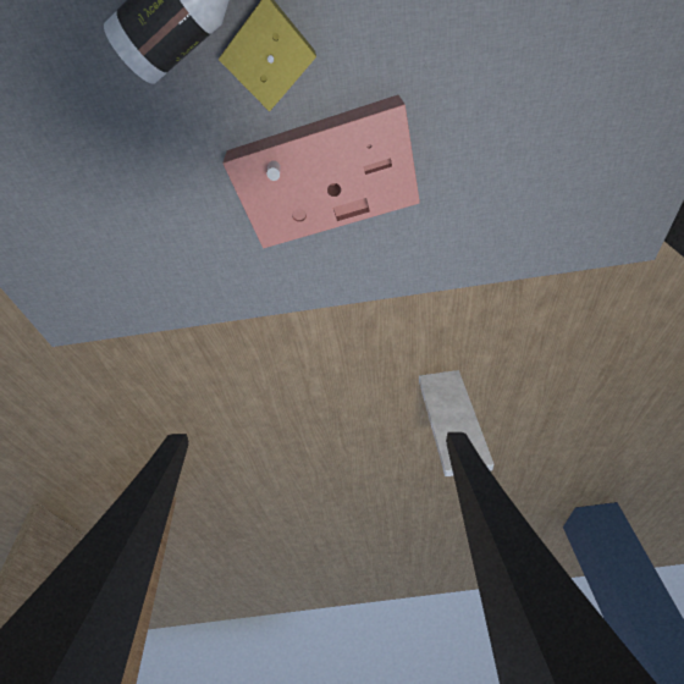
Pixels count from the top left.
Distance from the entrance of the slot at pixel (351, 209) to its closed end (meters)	0.011 m
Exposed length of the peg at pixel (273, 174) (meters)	0.018 m
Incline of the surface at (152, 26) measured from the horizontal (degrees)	6°
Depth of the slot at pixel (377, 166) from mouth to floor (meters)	0.009 m
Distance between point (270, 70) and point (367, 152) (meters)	0.109 m
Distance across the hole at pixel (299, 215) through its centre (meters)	0.015 m
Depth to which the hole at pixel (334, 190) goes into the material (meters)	0.029 m
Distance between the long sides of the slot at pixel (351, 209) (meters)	0.017 m
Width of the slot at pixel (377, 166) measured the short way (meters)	0.009 m
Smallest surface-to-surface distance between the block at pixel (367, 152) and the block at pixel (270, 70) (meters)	0.027 m
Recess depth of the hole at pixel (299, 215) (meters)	0.005 m
